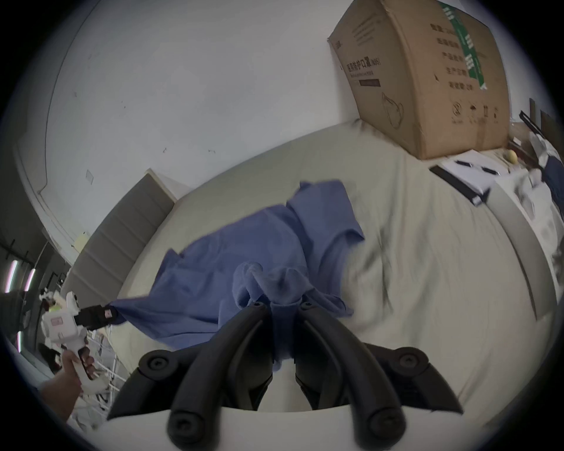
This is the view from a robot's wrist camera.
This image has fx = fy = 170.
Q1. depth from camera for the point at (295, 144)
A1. 79.1cm

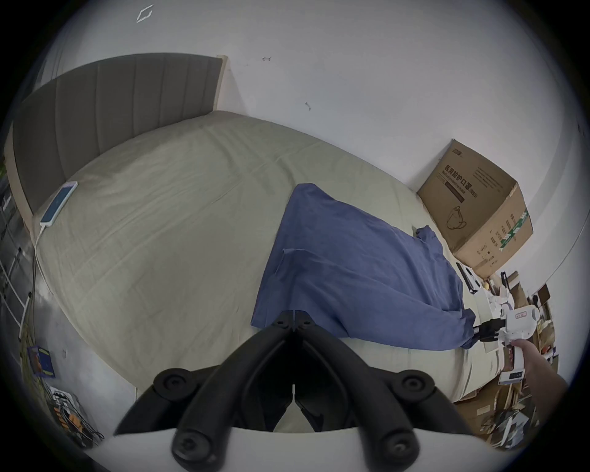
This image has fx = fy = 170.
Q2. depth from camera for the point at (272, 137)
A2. 68.9cm

